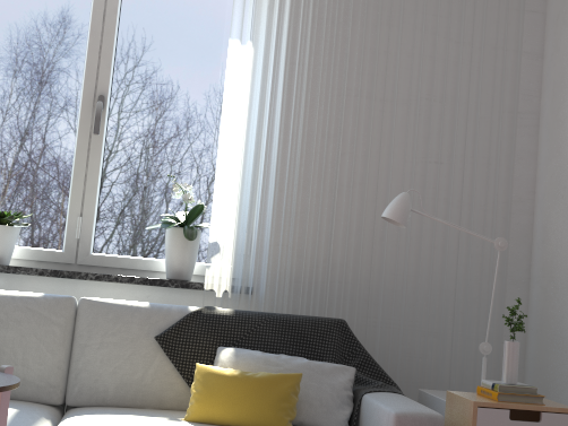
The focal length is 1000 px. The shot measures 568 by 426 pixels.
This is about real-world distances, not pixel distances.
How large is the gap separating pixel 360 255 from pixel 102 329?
1119mm

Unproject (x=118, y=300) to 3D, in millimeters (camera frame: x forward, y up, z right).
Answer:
(3872, -332, -634)

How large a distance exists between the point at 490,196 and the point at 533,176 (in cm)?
25

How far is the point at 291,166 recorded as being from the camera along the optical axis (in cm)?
421

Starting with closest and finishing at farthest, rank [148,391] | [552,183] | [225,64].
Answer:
[148,391], [552,183], [225,64]

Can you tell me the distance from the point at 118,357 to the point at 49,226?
90 centimetres

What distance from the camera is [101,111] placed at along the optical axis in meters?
4.33

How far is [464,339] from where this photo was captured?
4.25 metres

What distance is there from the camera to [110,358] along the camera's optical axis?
147 inches

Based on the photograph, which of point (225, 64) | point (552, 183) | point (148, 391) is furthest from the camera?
point (225, 64)

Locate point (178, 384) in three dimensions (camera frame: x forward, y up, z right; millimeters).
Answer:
(3747, -634, -390)

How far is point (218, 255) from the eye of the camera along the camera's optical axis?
4152 millimetres

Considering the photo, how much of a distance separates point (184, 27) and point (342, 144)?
92cm

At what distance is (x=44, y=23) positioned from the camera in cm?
444

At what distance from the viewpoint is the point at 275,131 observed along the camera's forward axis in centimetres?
420

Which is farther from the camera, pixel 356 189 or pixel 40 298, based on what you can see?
pixel 356 189

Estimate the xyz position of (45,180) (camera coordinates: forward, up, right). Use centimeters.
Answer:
(440, 14, -104)

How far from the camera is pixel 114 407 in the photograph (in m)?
3.73

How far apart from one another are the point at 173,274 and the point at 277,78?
0.93 m

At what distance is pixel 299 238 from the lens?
418 cm

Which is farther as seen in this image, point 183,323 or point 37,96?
point 37,96

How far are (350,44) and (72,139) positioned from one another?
1285 millimetres
